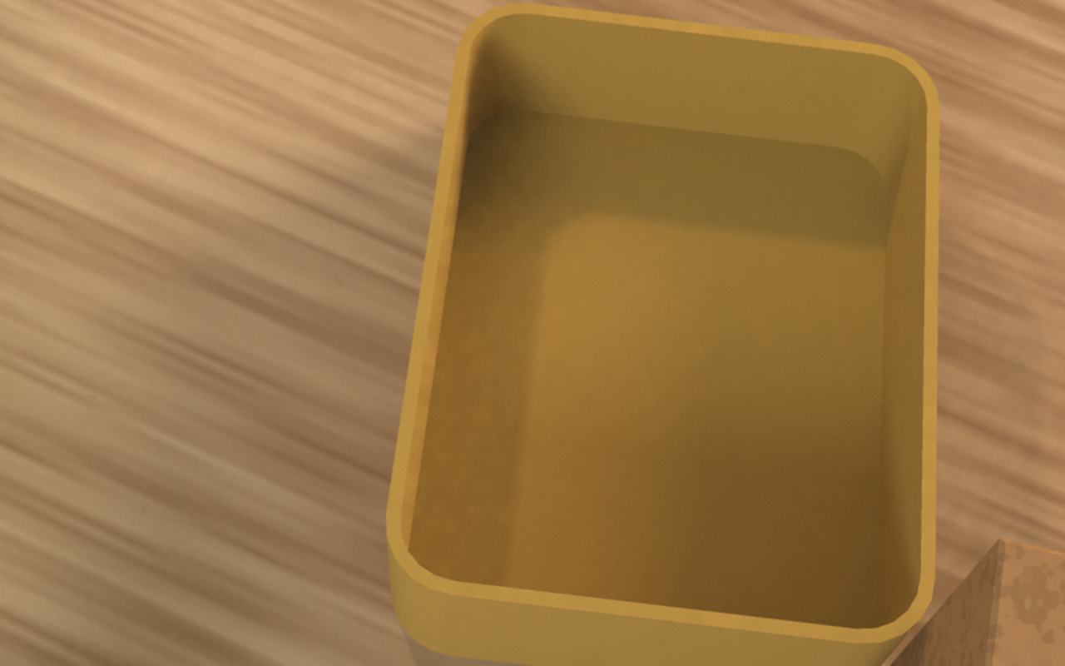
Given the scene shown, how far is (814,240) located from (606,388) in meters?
0.054

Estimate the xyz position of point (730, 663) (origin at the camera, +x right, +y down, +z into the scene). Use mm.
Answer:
(34, 56, 303)

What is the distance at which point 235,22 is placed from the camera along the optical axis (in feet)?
1.227

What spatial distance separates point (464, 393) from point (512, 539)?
30 millimetres

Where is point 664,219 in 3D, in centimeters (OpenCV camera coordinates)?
(2.6, -2.3, 35.5)

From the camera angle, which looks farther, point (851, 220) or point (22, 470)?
point (851, 220)

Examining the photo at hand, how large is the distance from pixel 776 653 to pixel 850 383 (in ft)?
0.220

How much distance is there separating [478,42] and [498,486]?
0.083 metres

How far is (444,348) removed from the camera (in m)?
0.340

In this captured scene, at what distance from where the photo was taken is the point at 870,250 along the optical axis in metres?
0.354

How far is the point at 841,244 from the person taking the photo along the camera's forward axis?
0.354 metres

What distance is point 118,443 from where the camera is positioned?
1.090 feet

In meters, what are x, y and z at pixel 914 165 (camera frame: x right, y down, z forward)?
(0.072, -0.032, 0.335)

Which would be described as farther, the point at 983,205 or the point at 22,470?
the point at 983,205

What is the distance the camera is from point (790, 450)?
335mm

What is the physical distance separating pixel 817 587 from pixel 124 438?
0.131 meters

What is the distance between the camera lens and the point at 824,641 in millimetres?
286

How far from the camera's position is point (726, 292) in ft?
1.144

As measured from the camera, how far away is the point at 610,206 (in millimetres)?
356

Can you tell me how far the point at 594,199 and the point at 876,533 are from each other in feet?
0.283
